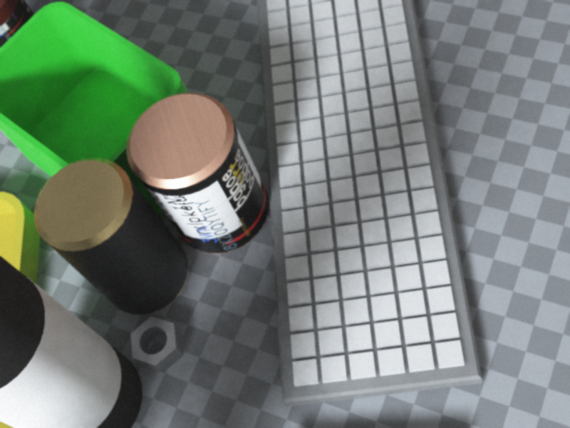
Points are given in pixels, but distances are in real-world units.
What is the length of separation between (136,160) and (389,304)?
0.634 feet

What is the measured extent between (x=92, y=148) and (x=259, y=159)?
0.144 m

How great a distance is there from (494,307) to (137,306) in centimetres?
24.9

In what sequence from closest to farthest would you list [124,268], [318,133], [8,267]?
1. [8,267]
2. [124,268]
3. [318,133]

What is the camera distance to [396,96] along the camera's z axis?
0.637 m

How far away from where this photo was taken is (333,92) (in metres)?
0.648

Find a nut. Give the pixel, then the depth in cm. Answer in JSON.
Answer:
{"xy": [147, 336], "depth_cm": 59.4}

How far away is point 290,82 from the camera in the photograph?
2.179 feet

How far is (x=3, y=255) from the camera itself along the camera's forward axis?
659 millimetres

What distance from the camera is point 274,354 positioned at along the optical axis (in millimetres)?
578

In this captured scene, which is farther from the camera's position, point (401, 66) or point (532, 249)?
point (401, 66)

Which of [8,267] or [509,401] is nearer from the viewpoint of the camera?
[8,267]

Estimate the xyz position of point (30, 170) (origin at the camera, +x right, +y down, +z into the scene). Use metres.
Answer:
(-0.214, -0.036, 0.697)

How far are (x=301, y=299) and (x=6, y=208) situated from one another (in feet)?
0.860

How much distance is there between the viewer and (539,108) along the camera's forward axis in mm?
622

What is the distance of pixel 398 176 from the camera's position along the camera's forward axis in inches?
23.69

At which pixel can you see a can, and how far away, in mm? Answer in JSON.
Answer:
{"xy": [111, 235], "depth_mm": 510}

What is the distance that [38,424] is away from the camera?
49.8 centimetres

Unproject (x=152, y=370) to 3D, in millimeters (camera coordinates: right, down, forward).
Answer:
(-94, 111, 591)
